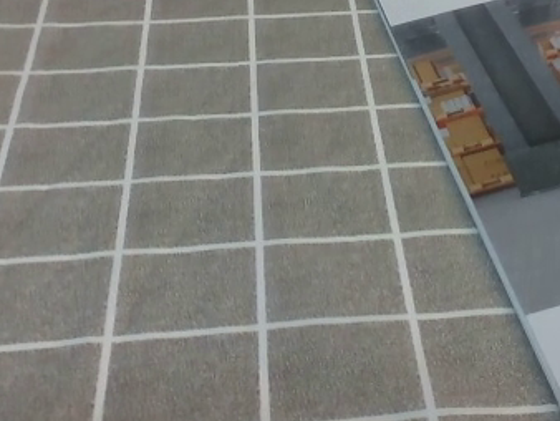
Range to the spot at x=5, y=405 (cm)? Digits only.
30.9

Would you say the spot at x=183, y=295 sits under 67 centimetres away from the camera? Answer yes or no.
Yes

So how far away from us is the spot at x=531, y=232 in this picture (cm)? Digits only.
34.6

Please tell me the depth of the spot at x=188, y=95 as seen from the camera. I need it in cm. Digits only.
43.2

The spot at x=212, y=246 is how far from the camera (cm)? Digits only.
35.8

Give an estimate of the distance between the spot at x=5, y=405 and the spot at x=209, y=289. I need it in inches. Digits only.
2.9

